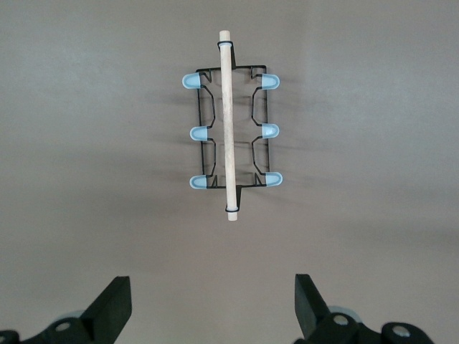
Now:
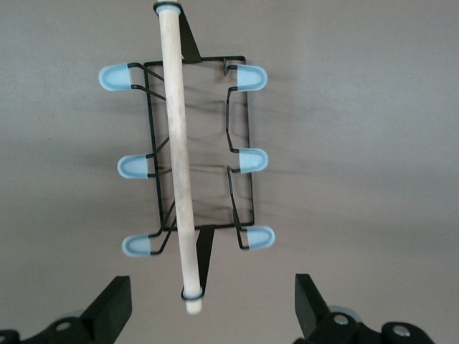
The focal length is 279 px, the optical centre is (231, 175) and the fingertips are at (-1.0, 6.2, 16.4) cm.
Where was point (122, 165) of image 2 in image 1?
[192, 132]
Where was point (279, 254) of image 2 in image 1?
[285, 207]
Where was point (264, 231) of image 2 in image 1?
[276, 175]
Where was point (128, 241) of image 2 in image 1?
[193, 179]
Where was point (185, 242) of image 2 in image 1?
[230, 182]
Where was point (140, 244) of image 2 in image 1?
[201, 181]
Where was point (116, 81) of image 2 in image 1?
[192, 83]
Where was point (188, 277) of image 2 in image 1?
[231, 195]
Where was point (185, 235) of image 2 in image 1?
[230, 179]
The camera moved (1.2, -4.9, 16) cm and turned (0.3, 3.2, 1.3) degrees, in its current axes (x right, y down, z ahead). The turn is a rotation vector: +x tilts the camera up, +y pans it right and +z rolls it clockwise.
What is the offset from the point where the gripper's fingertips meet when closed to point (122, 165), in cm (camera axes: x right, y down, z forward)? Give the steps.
Same point in image 1: (192, 132)
Lens distortion: small
Corrected for the turn = (192, 132) rotated by (-0.3, -3.2, -1.3) degrees = (175, 134)
Parallax in x = 175 - 122 = 53 px
Pixels from centre = 175 - 231 = -56 px
Depth = (focal length * move right - pixels from centre * move ahead) / parallax = (279 * 1.2 - (-56) * 16) / 53 = (334.8 - (-896)) / 53 = 1230.8 / 53 = 23.2 cm
Right of the camera = (x - centre x) * depth / focal length = (122 - 231) * 23.2 / 279 = -9.1 cm
Down from the camera = (y - centre y) * depth / focal length = (165 - 175) * 23.2 / 279 = -0.8 cm
Offset = (right, down, depth) - fingertips = (-9.1, -0.8, 23.2) - (-1.0, 6.2, 16.4) = (-8.1, -7.0, 6.8) cm
Between the fingers? no
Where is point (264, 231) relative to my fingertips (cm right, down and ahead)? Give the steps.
Same point in image 1: (276, 175)
Lens distortion: small
Corrected for the turn = (276, 175) rotated by (-0.3, -3.2, -1.3) degrees = (260, 176)
Parallax in y = 176 - 231 = -55 px
Pixels from centre = 176 - 175 = 1 px
Depth = (focal length * move down - pixels from centre * move ahead) / parallax = (279 * (-4.9) - 1 * 16) / (-55) = (-1367.1 - 16) / (-55) = -1383.1 / (-55) = 25.1 cm
Right of the camera = (x - centre x) * depth / focal length = (264 - 231) * 25.1 / 279 = 3.0 cm
Down from the camera = (y - centre y) * depth / focal length = (231 - 175) * 25.1 / 279 = 5.0 cm
Offset = (right, down, depth) - fingertips = (3.0, 5.0, 25.1) - (-1.0, 6.2, 16.4) = (4.0, -1.2, 8.7) cm
Between the fingers? no
